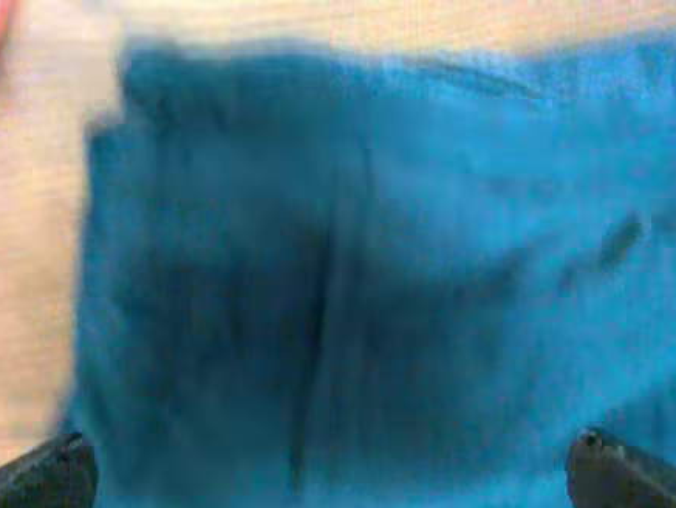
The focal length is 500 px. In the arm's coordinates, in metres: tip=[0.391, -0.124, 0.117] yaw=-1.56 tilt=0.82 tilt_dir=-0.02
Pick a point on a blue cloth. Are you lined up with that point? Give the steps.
Blue cloth: pixel (454, 279)
Going straight down, the gripper lands at: (319, 463)
Offset right in the picture ≈ 0.063 m
Offset up in the picture ≈ 0.084 m
Picture right, in the arm's axes = (cos(yaw), sin(yaw)) = (cos(-1.56), sin(-1.56)) = (0.011, -1.000)
Picture up, in the arm's axes = (-sin(yaw), cos(yaw)) = (1.000, 0.011)
Move = offset right × picture right + offset up × picture up = 0.063 × (0.011, -1.000) + 0.084 × (1.000, 0.011) = (0.085, -0.062) m
New position = tip + move = (0.391, -0.124) + (0.085, -0.062) = (0.476, -0.186) m
Distance to move = √(0.085² + (-0.062)²) = 0.105 m
Lined up (within 0.02 m)? 0.105 ≥ 0.02, so no
